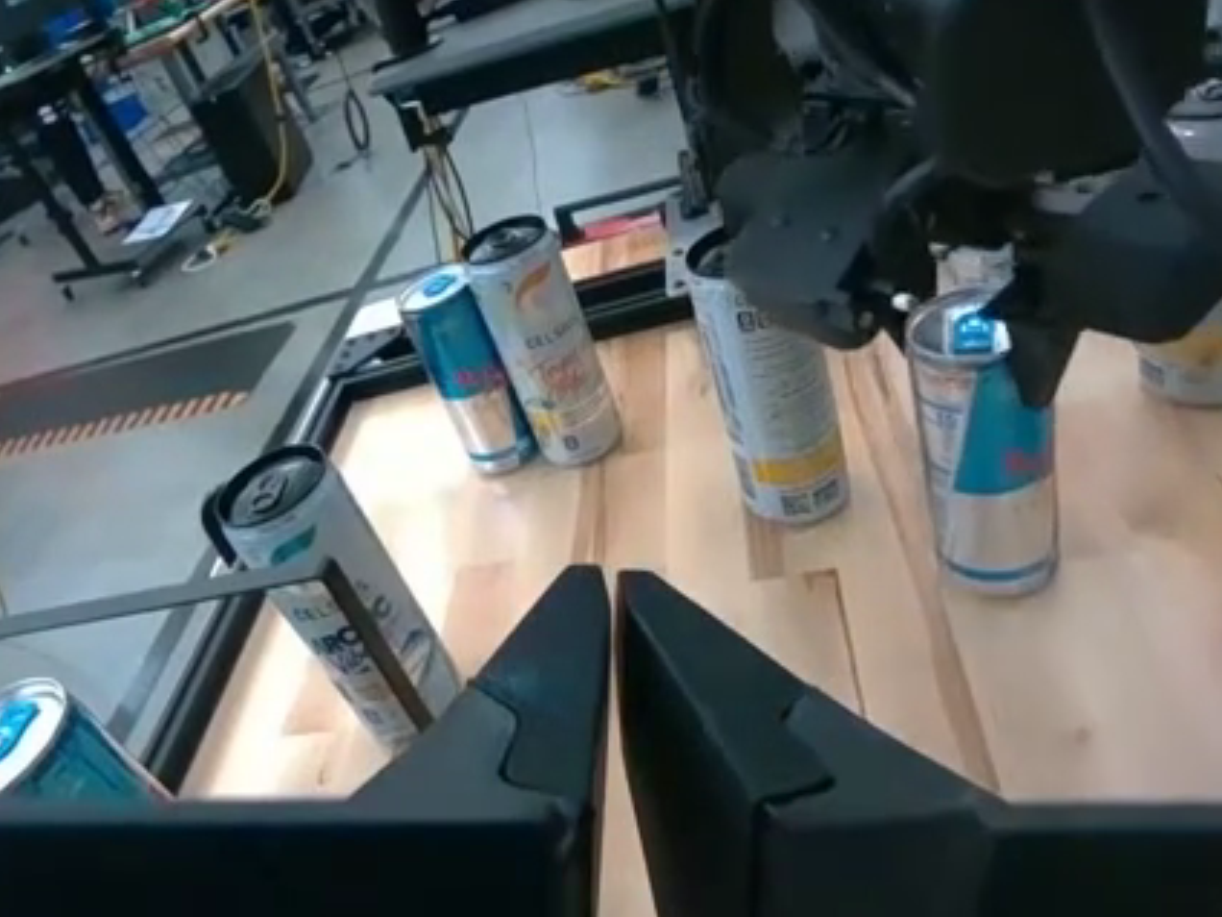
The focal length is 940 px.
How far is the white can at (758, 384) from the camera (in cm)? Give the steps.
Real size ~ 5.1 cm
Edge pixels: (718, 395), (821, 368)
Size in the image = sqrt((821 - 718)**2 + (395 - 368)**2) = 106 px
Distance from the camera = focal length * real size / size in the image = 940 * 5.1 / 106 = 45.2 cm
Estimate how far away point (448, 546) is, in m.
0.594
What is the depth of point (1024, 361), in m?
0.337
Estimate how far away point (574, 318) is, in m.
0.568
